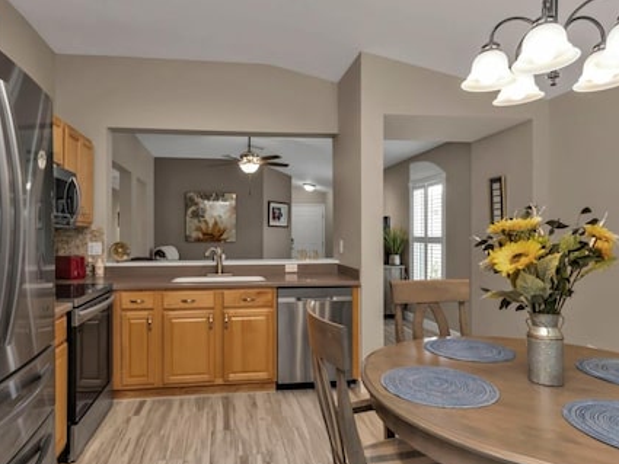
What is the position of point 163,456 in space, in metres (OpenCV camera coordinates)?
(-0.87, 1.33, 2.31)

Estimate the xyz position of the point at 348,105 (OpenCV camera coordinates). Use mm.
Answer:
(332, -1127, 3672)

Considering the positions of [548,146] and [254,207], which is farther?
[254,207]

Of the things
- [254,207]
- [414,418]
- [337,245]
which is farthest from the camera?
[254,207]

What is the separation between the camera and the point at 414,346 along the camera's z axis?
76.3 inches

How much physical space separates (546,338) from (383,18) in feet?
7.88

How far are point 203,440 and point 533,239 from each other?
2.21 m

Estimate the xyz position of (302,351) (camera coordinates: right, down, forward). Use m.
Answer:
(-0.07, 0.99, 3.33)

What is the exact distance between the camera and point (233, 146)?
6.91 meters

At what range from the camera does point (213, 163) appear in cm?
769

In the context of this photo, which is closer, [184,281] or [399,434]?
[399,434]

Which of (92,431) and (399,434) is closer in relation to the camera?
(399,434)

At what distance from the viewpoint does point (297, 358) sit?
3.33 metres

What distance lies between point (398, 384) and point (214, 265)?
2667 mm

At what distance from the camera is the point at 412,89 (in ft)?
11.5

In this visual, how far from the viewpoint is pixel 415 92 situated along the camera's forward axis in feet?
11.5

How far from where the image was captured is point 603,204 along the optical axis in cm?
315

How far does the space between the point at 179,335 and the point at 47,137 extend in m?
2.13

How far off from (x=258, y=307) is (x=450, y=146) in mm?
3452

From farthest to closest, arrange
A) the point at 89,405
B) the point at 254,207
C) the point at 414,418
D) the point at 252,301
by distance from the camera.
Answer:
the point at 254,207 > the point at 252,301 > the point at 89,405 > the point at 414,418

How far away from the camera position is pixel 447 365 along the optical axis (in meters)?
1.66

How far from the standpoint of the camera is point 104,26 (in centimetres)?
305

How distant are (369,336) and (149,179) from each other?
523 cm
